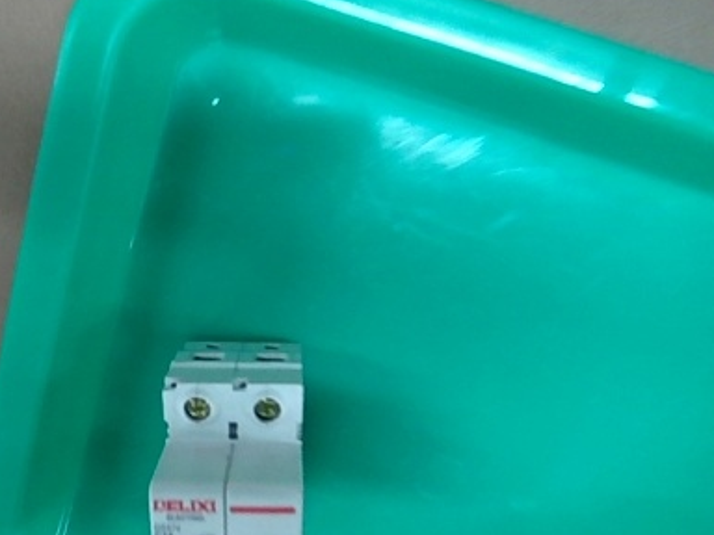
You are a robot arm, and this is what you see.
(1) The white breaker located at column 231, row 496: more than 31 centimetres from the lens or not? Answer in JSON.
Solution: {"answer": false}
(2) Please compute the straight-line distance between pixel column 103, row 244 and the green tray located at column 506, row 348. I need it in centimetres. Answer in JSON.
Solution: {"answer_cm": 12.5}
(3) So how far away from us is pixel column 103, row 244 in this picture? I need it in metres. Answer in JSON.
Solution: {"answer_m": 0.204}
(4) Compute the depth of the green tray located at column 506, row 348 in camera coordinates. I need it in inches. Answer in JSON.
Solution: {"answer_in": 8.8}
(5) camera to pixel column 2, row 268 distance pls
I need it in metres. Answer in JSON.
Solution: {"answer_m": 0.210}
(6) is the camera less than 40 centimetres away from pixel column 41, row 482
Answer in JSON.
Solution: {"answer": true}
